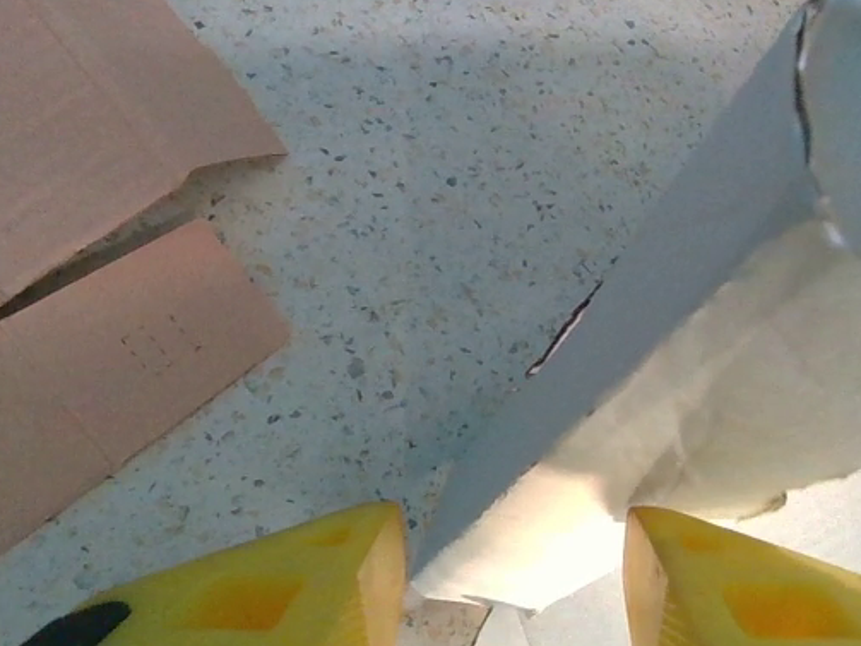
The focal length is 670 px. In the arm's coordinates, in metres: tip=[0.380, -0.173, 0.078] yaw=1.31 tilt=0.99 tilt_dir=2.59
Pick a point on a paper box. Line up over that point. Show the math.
Paper box: at (91, 101)
Going straight down, the gripper lands at: (425, 565)
Error right in the picture: about -0.078 m
Error up in the picture: about 0.084 m
Picture right, in the arm's axes = (cos(yaw), sin(yaw)) = (cos(1.31), sin(1.31)) = (0.258, 0.966)
Picture up, in the arm's axes = (-sin(yaw), cos(yaw)) = (-0.966, 0.258)
Move = error right * picture right + error up * picture up = -0.078 * (0.258, 0.966) + 0.084 * (-0.966, 0.258) = (-0.101, -0.054) m
Target = tip + move = (0.380, -0.173) + (-0.101, -0.054) = (0.279, -0.227) m
Length of the move = sqrt((-0.101)^2 + (-0.054)^2) = 0.115 m
Already lined up (within 0.02 m)? 0.115 >= 0.02, so no
